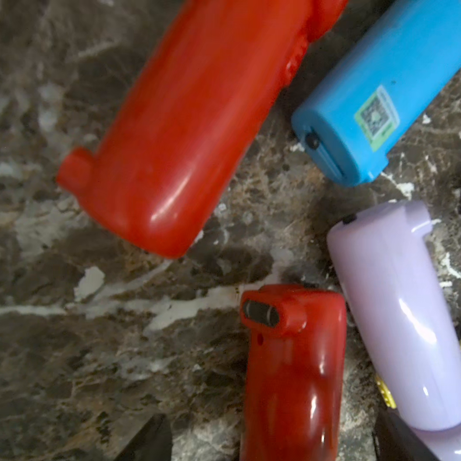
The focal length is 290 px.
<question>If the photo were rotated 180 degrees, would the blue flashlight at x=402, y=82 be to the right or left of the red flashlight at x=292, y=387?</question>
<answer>left</answer>
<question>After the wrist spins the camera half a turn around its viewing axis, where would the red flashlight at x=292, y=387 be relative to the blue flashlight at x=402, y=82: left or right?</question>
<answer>right</answer>
